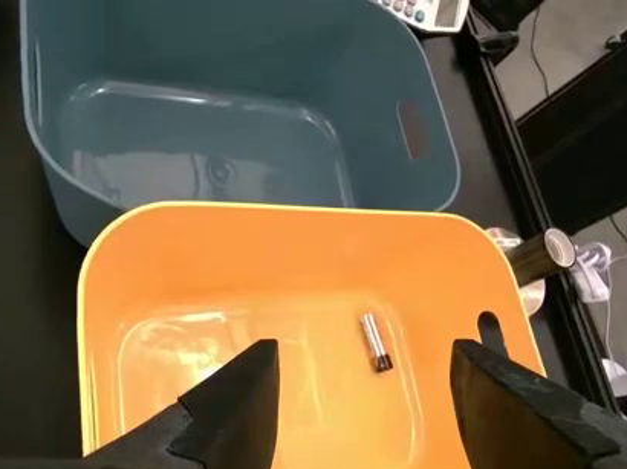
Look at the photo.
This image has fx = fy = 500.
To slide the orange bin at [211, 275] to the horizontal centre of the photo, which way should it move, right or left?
Right
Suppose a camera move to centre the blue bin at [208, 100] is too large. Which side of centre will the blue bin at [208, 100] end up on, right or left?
Right
